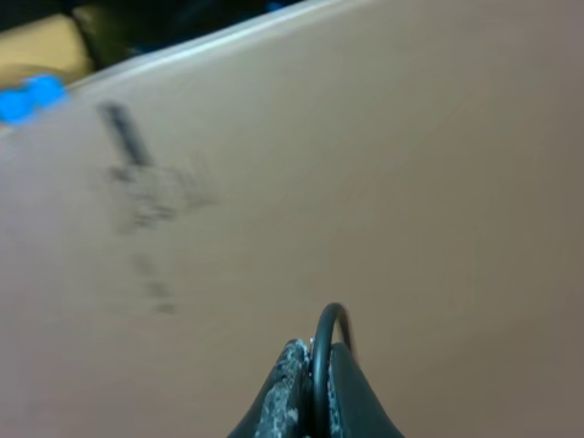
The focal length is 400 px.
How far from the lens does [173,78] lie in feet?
1.292

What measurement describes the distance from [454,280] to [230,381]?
11.59 inches

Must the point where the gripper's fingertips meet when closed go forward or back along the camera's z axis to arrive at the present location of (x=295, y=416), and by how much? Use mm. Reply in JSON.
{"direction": "back", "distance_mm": 34}

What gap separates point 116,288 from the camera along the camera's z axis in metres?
0.446

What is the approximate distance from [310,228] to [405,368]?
8.73 inches

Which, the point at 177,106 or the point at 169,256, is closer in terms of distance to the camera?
the point at 177,106

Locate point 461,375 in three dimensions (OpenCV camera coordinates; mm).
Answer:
(221, 203, 494)

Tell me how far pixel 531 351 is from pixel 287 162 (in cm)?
40.1

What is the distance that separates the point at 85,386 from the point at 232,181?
0.963ft

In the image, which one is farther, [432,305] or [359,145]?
[432,305]

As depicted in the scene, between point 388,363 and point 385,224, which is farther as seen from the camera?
point 388,363

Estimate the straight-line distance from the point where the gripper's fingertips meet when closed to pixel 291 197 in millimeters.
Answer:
338

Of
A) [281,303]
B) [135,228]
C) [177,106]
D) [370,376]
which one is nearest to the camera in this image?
[177,106]

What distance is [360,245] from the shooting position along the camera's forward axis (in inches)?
17.47

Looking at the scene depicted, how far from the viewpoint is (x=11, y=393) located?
46.9 centimetres

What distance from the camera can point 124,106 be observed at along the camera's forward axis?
400mm

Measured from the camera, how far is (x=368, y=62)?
39.2 centimetres

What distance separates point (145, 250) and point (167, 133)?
127 millimetres

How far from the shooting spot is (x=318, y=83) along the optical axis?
1.304 ft

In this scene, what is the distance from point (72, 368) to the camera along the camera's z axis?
46.6 centimetres

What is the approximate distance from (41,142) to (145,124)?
0.333 ft

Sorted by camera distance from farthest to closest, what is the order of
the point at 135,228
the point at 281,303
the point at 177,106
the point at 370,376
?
the point at 370,376
the point at 281,303
the point at 135,228
the point at 177,106

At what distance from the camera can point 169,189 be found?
0.421 metres

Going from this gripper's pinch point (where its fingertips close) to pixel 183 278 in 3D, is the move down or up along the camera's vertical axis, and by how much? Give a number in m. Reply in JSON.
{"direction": "down", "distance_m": 0.030}

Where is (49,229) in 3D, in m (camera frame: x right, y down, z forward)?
(-0.249, 0.011, 0.428)

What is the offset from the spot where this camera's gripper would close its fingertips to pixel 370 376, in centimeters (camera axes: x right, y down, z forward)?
(9.1, 16.3, 39.3)

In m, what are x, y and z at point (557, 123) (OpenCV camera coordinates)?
(0.300, -0.108, 0.417)
